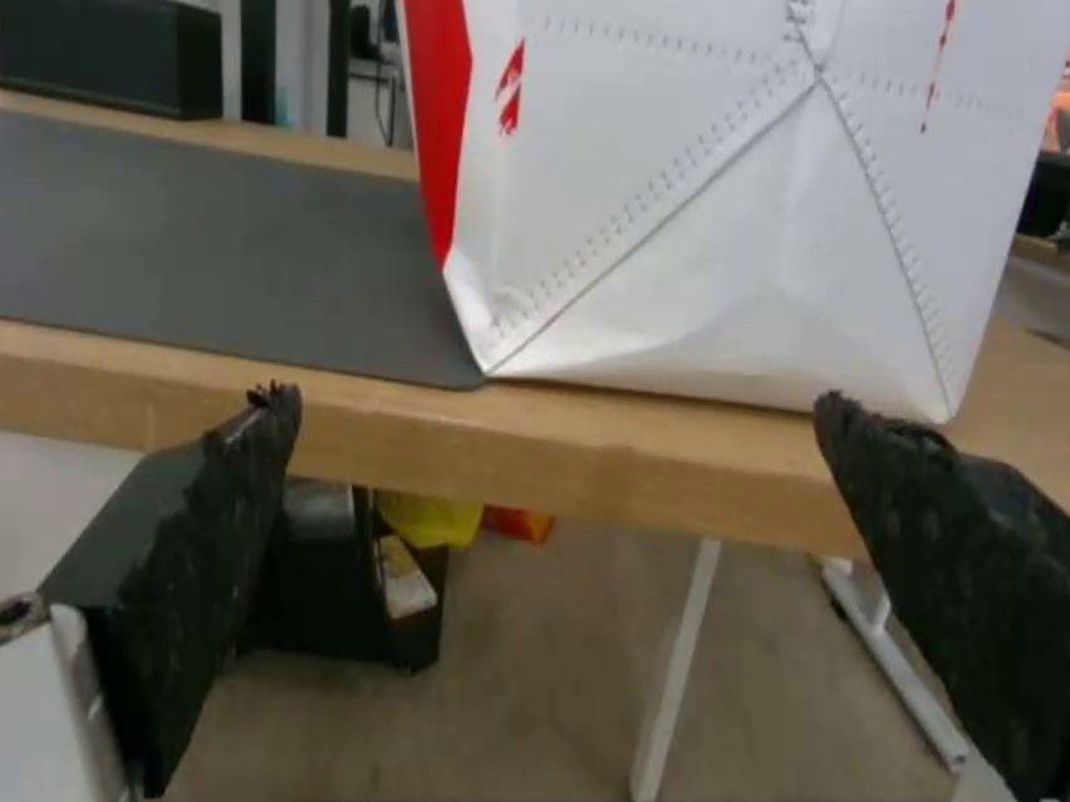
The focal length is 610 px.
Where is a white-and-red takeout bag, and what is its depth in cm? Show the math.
Location: (722, 176)
Edges: (423, 188), (1026, 188)
Apparent span = 1026 - 423 = 603 px
Real span ≈ 22.6 cm
Distance = focal length * real span / apparent span = 610 * 22.6 / 603 = 22.9 cm
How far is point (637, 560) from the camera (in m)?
1.642
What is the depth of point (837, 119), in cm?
20.6
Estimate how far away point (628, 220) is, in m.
0.211
